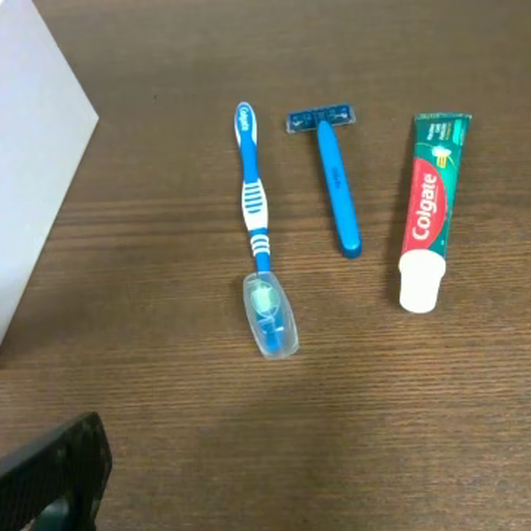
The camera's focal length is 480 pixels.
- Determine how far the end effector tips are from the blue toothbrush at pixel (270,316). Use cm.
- Around 11.6 centimetres to the blue toothbrush at pixel (270,316).
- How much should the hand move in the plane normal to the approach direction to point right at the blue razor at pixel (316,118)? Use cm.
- Aligning the claw with the blue razor at pixel (316,118) in gripper coordinates takes 1.4 centimetres left and 2.9 centimetres up.
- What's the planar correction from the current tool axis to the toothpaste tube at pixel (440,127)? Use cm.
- The alignment correction needed for the toothpaste tube at pixel (440,127) in gripper coordinates is 6.0 centimetres right and 2.7 centimetres up.
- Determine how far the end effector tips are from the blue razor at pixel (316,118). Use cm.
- Around 24.3 centimetres to the blue razor at pixel (316,118).
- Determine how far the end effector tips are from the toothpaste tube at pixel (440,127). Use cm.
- Around 22.9 centimetres to the toothpaste tube at pixel (440,127).
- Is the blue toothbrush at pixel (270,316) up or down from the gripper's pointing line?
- To aim directly at the blue toothbrush at pixel (270,316), the end effector must shift, in its own frame, down.
